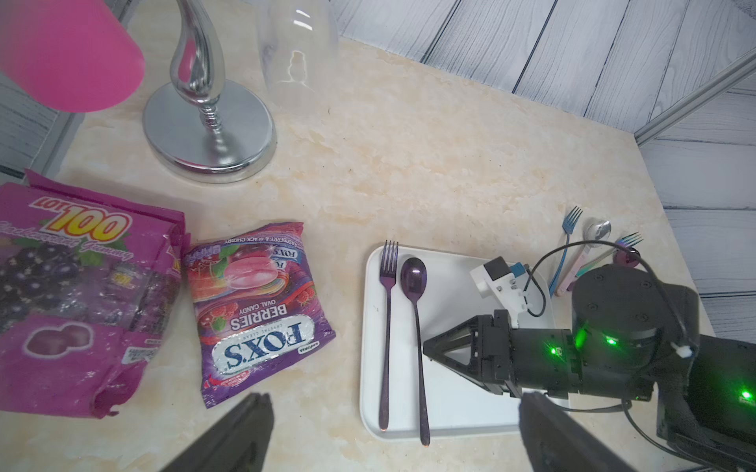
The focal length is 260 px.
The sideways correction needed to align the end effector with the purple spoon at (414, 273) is four centimetres right.
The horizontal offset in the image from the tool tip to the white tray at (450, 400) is eight centimetres right.
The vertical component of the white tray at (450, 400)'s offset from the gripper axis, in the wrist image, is twenty-two centimetres down.
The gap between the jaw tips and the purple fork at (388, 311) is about twenty-four centimetres.
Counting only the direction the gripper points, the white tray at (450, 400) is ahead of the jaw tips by fifteen centimetres.
